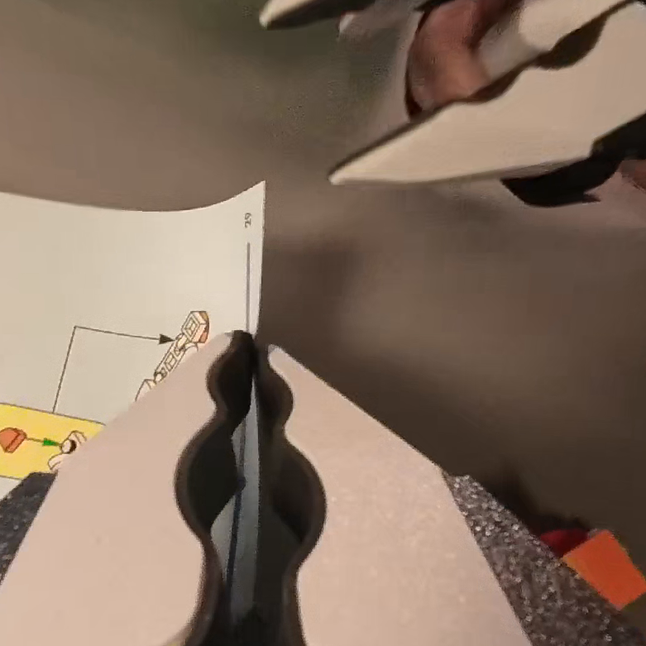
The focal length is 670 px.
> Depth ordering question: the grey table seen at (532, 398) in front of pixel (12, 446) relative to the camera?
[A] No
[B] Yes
A
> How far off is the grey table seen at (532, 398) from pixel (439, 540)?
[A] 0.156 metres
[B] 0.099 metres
A
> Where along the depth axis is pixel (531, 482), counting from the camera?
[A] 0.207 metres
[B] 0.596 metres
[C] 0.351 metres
A
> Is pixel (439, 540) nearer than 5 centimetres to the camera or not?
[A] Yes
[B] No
B
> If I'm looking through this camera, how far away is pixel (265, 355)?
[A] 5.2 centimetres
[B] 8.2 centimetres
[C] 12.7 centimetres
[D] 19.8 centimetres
C
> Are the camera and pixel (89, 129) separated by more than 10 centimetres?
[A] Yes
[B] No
A
